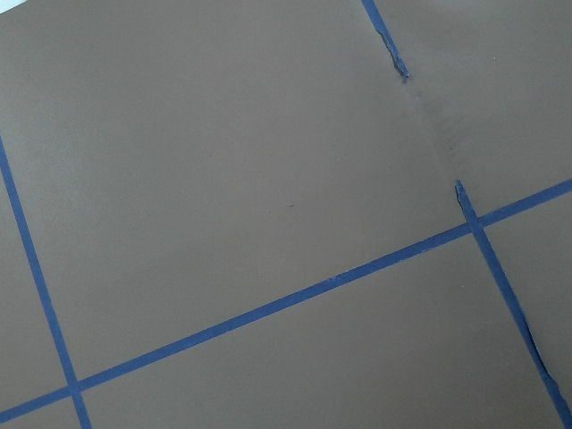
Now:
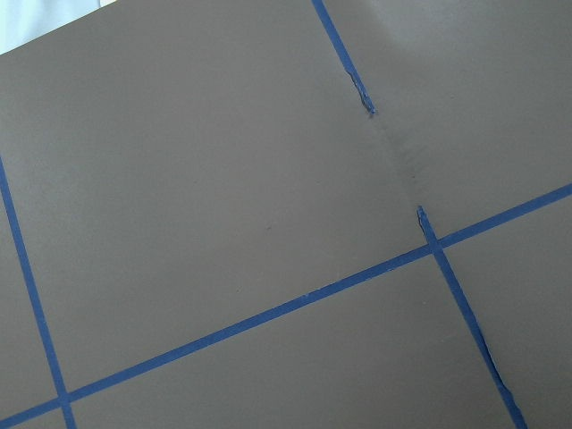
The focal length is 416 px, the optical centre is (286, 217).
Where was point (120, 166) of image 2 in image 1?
[128, 138]
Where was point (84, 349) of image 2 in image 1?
[94, 335]
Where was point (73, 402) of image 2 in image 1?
[84, 391]
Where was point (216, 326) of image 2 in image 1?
[236, 311]
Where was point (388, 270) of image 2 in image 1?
[423, 251]
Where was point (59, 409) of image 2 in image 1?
[69, 398]
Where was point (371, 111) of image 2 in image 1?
[404, 75]
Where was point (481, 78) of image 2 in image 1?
[528, 37]
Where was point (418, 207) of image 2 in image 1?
[456, 182]
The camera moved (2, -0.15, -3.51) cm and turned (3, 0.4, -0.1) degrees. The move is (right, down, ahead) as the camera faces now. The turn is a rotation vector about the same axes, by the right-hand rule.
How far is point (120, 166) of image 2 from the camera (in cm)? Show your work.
Same point in image 1: (128, 138)
Lens distortion: small
With the camera's turn undone = (128, 138) rotated by (-3, -0.4, 0.1) degrees = (126, 160)
Parallax in x = 126 - 120 = 6 px, too small to triangulate
Depth by eye: about 45.8 cm
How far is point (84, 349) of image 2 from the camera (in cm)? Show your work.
Same point in image 1: (94, 335)
Lens distortion: small
With the camera's turn undone = (94, 335) rotated by (-3, -0.4, 0.1) degrees = (87, 359)
Parallax in y = 359 - 349 = 10 px
Pixels from centre = 359 - 217 = 142 px
Depth = (focal length * move down - pixels from centre * move ahead) / parallax = (416 * (-0.15) - 142 * (-3.51)) / 10 = (-62.4 - (-498.42)) / 10 = 436.02 / 10 = 43.6 cm
